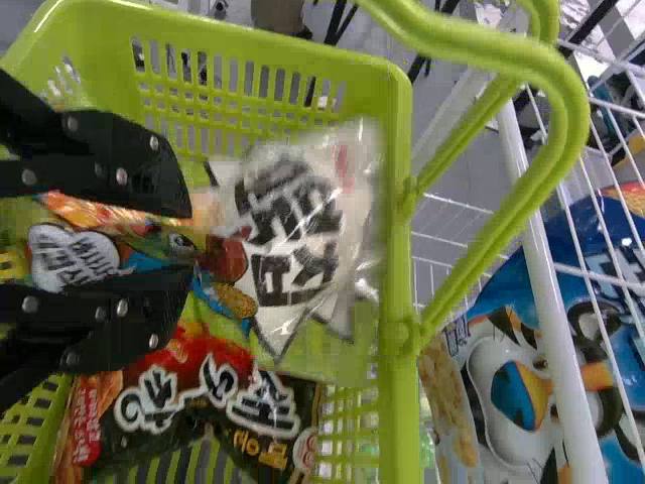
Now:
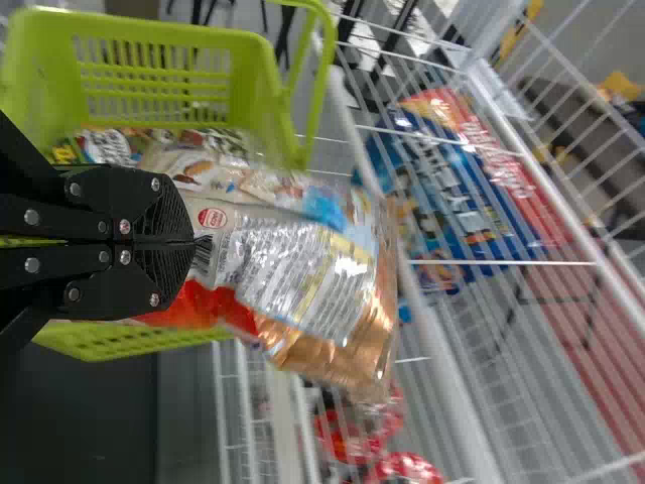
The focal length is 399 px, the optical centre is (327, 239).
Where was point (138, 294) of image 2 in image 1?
on the gripper
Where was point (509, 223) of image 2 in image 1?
out of view
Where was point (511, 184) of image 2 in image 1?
out of view
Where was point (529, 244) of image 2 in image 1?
out of view
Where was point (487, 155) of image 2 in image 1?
out of view
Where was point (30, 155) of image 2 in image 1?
on the gripper
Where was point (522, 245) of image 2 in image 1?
out of view
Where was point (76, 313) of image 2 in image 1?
on the gripper
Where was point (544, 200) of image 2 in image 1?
out of view
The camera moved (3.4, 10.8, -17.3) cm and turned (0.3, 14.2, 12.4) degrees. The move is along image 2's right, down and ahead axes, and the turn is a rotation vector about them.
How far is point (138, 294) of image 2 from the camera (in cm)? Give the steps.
Same point in image 1: it moves with the camera, so can't triangulate
Depth by eye: about 13.9 cm
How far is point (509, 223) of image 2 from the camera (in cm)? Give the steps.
Same point in image 1: out of view, so can't triangulate
Depth by eye: about 45.1 cm
